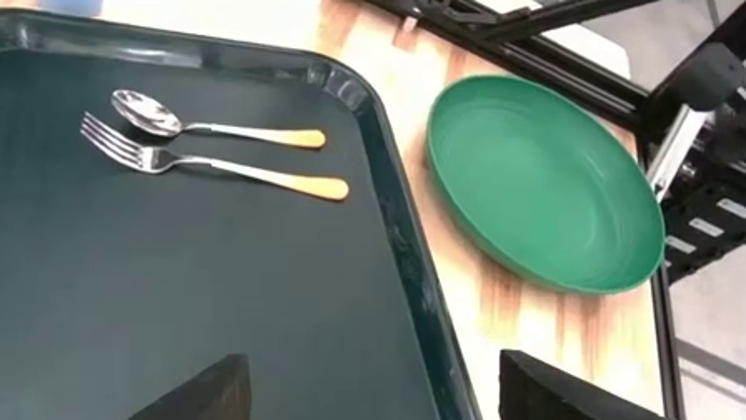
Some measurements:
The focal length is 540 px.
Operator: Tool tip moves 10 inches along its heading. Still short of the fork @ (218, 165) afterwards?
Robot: Yep.
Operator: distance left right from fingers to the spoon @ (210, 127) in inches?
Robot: 4.1 inches left, approximately.
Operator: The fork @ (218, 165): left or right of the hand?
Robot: Left for the fork @ (218, 165).
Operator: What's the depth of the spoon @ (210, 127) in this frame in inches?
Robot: The depth is 17.4 inches.
